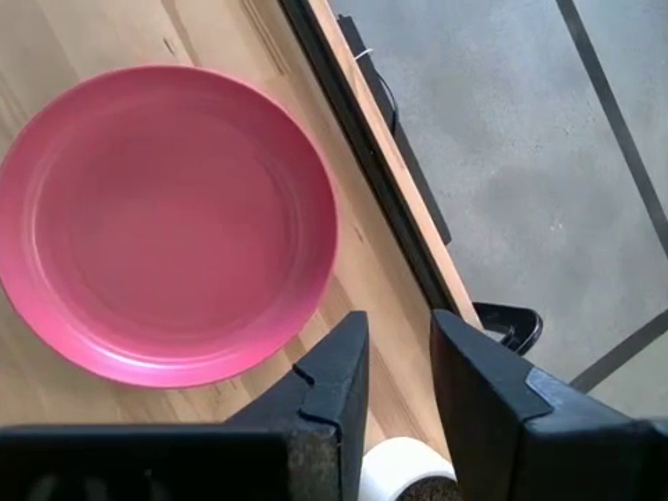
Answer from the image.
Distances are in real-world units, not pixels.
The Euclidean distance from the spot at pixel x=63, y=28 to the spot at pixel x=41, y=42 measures 0.020 metres.
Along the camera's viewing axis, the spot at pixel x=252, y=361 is 0.362 metres out.
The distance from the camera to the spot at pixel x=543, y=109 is 1.514 metres.
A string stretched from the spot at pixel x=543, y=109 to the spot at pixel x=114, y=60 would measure 1.488 metres.
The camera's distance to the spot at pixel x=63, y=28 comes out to 0.374 metres.
